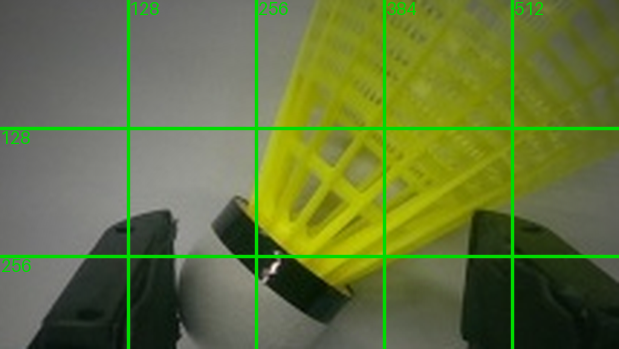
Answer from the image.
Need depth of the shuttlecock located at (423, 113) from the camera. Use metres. 0.087 metres
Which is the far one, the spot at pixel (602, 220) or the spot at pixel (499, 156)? the spot at pixel (602, 220)
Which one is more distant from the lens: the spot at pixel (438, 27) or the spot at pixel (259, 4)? the spot at pixel (259, 4)
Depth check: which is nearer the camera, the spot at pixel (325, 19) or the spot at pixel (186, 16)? the spot at pixel (325, 19)
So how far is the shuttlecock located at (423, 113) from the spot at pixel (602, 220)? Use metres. 0.055 metres
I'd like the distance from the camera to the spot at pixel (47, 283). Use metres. 0.123 metres
